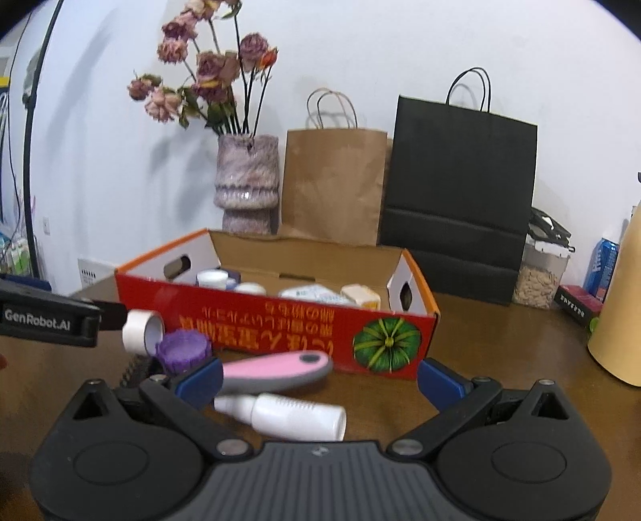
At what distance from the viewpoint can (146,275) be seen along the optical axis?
1.030ft

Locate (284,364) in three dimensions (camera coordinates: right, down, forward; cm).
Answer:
(-2.7, 5.3, 20.6)

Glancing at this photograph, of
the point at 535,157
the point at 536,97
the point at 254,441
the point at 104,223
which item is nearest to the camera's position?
the point at 254,441

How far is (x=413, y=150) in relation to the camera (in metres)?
0.432

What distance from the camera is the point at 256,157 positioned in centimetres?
50.5

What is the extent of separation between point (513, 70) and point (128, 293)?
76.2cm

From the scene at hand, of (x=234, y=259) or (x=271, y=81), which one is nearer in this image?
(x=234, y=259)

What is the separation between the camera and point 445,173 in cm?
42.8

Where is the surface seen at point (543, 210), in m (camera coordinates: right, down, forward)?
(0.462, -0.165, 0.477)

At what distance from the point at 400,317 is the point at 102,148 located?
1.093 meters

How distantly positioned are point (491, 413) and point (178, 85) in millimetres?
904

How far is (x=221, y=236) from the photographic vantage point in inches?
18.61

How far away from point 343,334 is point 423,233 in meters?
0.293

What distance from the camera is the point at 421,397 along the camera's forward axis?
9.54 inches

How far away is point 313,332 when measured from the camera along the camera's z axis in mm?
255

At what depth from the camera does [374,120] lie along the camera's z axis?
522 millimetres

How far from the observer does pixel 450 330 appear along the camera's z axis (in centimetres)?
36.2

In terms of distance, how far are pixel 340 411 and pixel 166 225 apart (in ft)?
2.567

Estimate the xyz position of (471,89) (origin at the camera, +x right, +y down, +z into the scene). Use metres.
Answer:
(0.299, -0.399, 0.440)

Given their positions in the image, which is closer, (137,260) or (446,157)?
(137,260)

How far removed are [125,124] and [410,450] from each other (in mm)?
1059

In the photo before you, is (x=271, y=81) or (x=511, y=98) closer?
(x=511, y=98)

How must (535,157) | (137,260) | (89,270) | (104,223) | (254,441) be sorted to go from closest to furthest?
(254,441), (137,260), (535,157), (104,223), (89,270)
